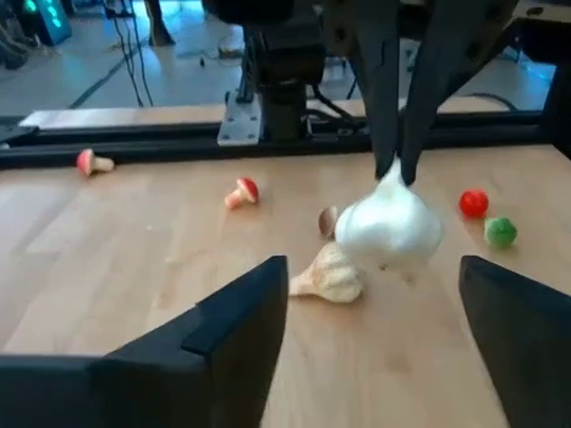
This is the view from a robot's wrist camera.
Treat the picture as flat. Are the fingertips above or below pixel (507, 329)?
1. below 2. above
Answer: 2. above
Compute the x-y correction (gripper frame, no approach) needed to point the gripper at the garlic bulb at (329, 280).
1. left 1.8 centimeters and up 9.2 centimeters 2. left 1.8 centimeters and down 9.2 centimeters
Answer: 2. left 1.8 centimeters and down 9.2 centimeters
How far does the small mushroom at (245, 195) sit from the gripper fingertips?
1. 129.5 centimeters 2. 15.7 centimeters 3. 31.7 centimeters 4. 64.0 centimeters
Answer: 3. 31.7 centimeters
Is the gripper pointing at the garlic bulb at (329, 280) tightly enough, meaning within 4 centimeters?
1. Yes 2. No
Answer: 2. No
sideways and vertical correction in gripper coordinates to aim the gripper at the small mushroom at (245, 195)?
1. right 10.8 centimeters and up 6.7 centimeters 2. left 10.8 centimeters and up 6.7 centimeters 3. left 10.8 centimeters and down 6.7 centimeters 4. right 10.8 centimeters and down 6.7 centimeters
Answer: 3. left 10.8 centimeters and down 6.7 centimeters
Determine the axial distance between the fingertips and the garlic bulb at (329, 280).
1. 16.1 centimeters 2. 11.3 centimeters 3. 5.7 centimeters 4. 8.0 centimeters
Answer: 1. 16.1 centimeters
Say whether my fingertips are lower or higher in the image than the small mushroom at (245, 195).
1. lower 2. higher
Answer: 1. lower
